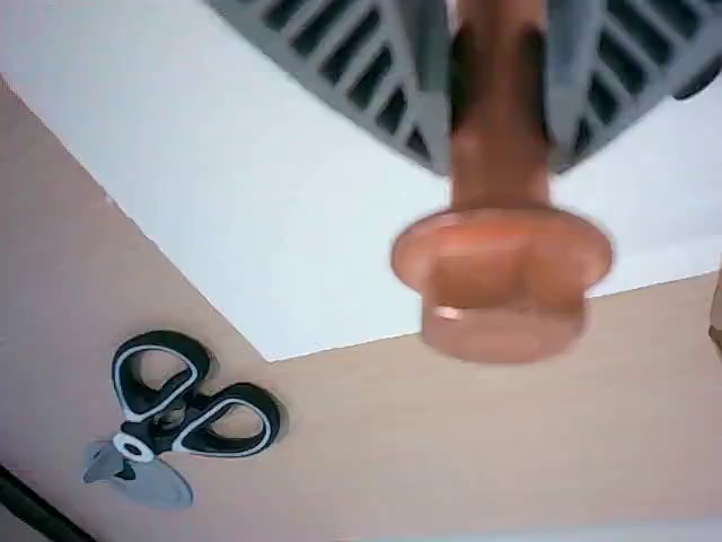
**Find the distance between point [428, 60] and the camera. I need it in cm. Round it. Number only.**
7

